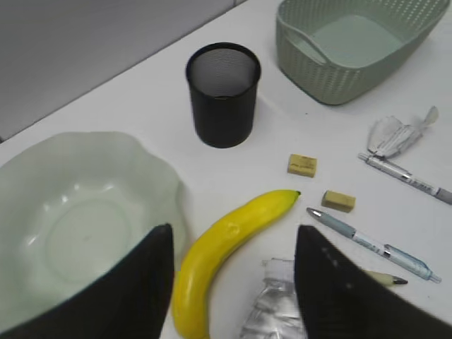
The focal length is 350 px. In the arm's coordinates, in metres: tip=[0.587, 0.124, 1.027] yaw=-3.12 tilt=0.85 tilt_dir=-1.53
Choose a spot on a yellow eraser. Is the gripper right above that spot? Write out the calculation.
Yellow eraser: at (340, 201)
Where the gripper would land: (233, 311)
Gap right in the image: about 0.117 m
Gap up in the image: about 0.110 m
Image right, in the arm's axes = (cos(yaw), sin(yaw)) = (cos(-3.12), sin(-3.12)) = (-1.000, -0.022)
Image up, in the arm's axes = (-sin(yaw), cos(yaw)) = (0.022, -1.000)
Move = gap right * image right + gap up * image up = 0.117 * (-1.000, -0.022) + 0.110 * (0.022, -1.000) = (-0.115, -0.113) m
Goal = tip + move = (0.587, 0.124) + (-0.115, -0.113) = (0.472, 0.011) m
Length of the move = sqrt((-0.115)^2 + (-0.113)^2) = 0.161 m
Lined up (within 0.02 m)? 0.161 >= 0.02, so no
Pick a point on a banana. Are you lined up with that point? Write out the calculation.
Banana: at (239, 225)
Where the gripper would land: (233, 311)
Gap right in the image: about 0.006 m
Gap up in the image: about 0.078 m
Image right, in the arm's axes = (cos(yaw), sin(yaw)) = (cos(-3.12), sin(-3.12)) = (-1.000, -0.022)
Image up, in the arm's axes = (-sin(yaw), cos(yaw)) = (0.022, -1.000)
Move = gap right * image right + gap up * image up = 0.006 * (-1.000, -0.022) + 0.078 * (0.022, -1.000) = (-0.004, -0.078) m
Goal = tip + move = (0.587, 0.124) + (-0.004, -0.078) = (0.583, 0.046) m
Length of the move = sqrt((-0.004)^2 + (-0.078)^2) = 0.078 m
Lined up (within 0.02 m)? 0.078 >= 0.02, so no
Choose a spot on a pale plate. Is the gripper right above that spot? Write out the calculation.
Pale plate: at (83, 195)
Where the gripper would land: (233, 311)
Gap right in the image: about -0.175 m
Gap up in the image: about 0.122 m
Image right, in the arm's axes = (cos(yaw), sin(yaw)) = (cos(-3.12), sin(-3.12)) = (-1.000, -0.022)
Image up, in the arm's axes = (-sin(yaw), cos(yaw)) = (0.022, -1.000)
Move = gap right * image right + gap up * image up = -0.175 * (-1.000, -0.022) + 0.122 * (0.022, -1.000) = (0.178, -0.118) m
Goal = tip + move = (0.587, 0.124) + (0.178, -0.118) = (0.765, 0.006) m
Length of the move = sqrt(0.178^2 + (-0.118)^2) = 0.214 m
Lined up (within 0.02 m)? 0.214 >= 0.02, so no
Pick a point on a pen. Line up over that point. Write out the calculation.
Pen: at (400, 258)
Where the gripper would land: (233, 311)
Gap right in the image: about 0.176 m
Gap up in the image: about 0.053 m
Image right, in the arm's axes = (cos(yaw), sin(yaw)) = (cos(-3.12), sin(-3.12)) = (-1.000, -0.022)
Image up, in the arm's axes = (-sin(yaw), cos(yaw)) = (0.022, -1.000)
Move = gap right * image right + gap up * image up = 0.176 * (-1.000, -0.022) + 0.053 * (0.022, -1.000) = (-0.175, -0.057) m
Goal = tip + move = (0.587, 0.124) + (-0.175, -0.057) = (0.412, 0.067) m
Length of the move = sqrt((-0.175)^2 + (-0.057)^2) = 0.184 m
Lined up to begin with (within 0.02 m)? 0.184 >= 0.02, so no
